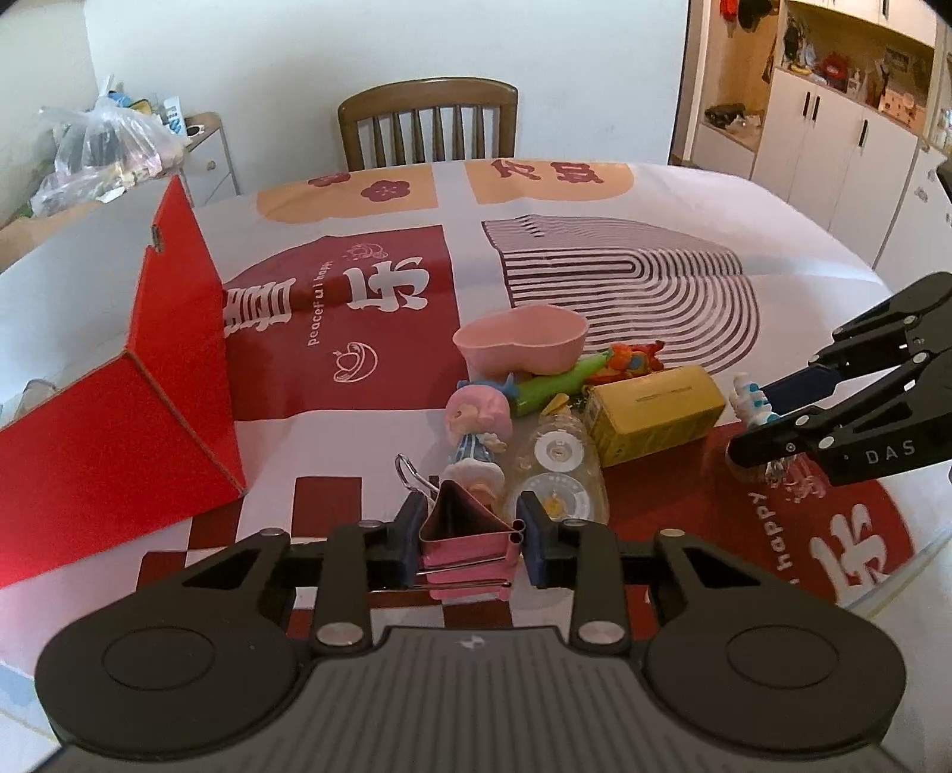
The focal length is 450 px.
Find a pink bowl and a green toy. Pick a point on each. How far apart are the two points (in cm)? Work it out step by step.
Pink bowl: at (521, 342), depth ~ 24.6 cm
Green toy: at (560, 381), depth ~ 23.1 cm
Offset in the image plane ~ 2.9 cm
Depth offset = 24.6 - 23.1 = 1.5 cm
Straight-line distance = sqrt(offset in the image plane**2 + depth offset**2) = sqrt(2.9**2 + 1.5**2) = 3.3 cm
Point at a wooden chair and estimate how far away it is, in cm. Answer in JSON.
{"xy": [428, 95], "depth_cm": 89.8}
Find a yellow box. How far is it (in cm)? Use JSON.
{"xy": [655, 411], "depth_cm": 19.9}
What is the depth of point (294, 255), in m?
0.356
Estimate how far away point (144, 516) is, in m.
0.171
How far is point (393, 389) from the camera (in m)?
0.246
